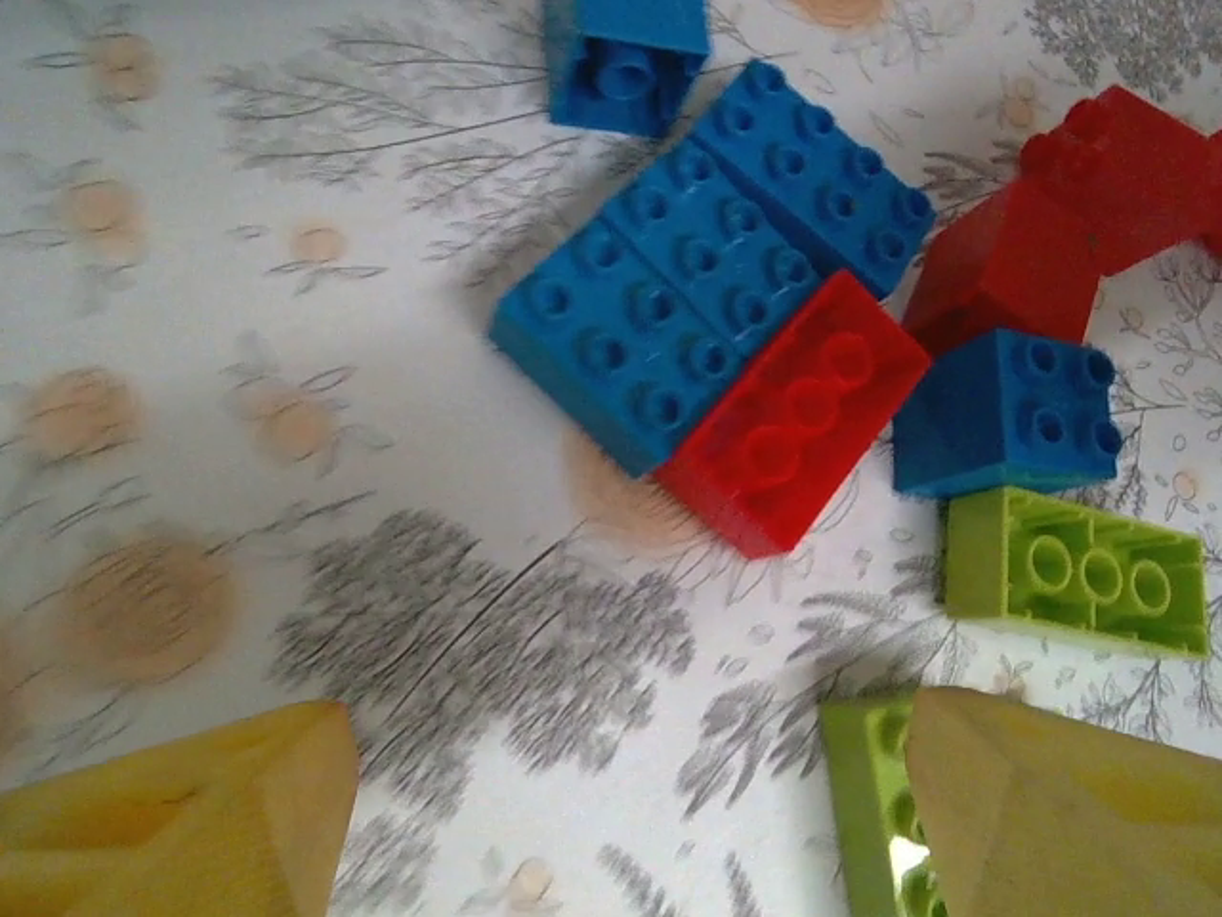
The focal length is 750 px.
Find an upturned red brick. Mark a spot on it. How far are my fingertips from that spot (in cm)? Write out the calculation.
Where the fingertips would meet: at (631, 732), depth ≈ 9.4 cm
Upturned red brick: at (793, 409), depth ≈ 16.4 cm
Forward = object depth − fingertip depth = 16.4 − 9.4 = 7.0 cm
Right of the fingertips ≈ 3.7 cm
Down from the fingertips ≈ -4.5 cm
Straight-line distance = √(forward² + right² + down²) = √(7.0² + 3.7² + (-4.5)²) = 9.1 cm
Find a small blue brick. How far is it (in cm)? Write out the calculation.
Position in the image: (1011, 409)
Edge pixels: (999, 331), (1009, 483)
Span in pixels = √((1009 − 999)² + (483 − 331)²) = 152 px
Actual span ≈ 3.5 cm
Distance from the camera = focal length × actual span ÷ span in pixels = 750 × 3.5 ÷ 152 = 17.3 cm
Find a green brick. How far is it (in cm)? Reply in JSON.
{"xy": [869, 805], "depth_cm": 15.5}
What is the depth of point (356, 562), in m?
0.15
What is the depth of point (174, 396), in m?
0.15
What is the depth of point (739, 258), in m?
0.17
